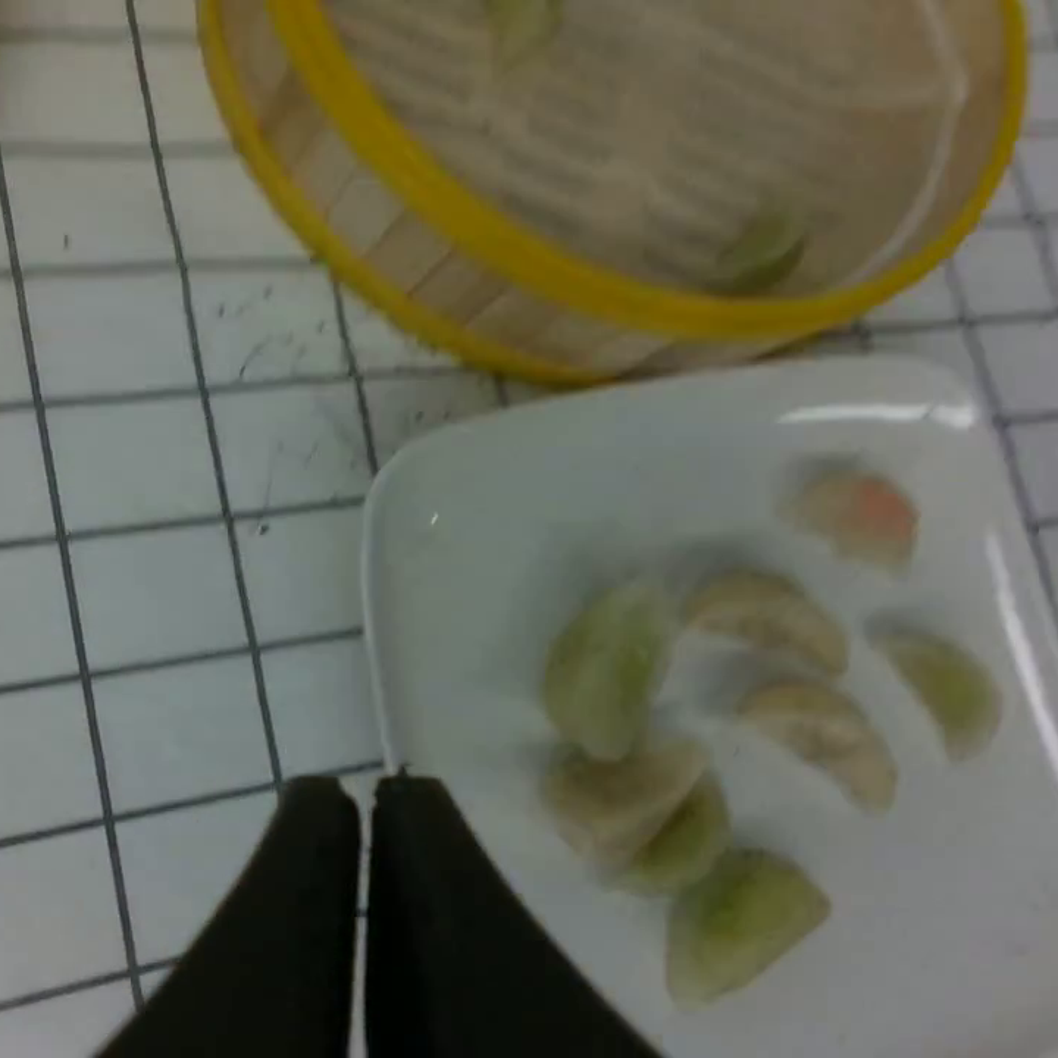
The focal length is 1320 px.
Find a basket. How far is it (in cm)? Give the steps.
Location: (617, 185)
Edges: (265, 191), (992, 191)
Size in the image = 992 - 265 = 727 px
Physical size: about 21.5 cm
Depth = focal length * physical size / size in the image = 1320 * 21.5 / 727 = 39.0 cm
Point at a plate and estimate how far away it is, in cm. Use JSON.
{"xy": [983, 945], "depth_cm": 41.4}
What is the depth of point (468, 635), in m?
0.379
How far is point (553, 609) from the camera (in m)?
0.388
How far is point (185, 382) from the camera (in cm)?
37.9
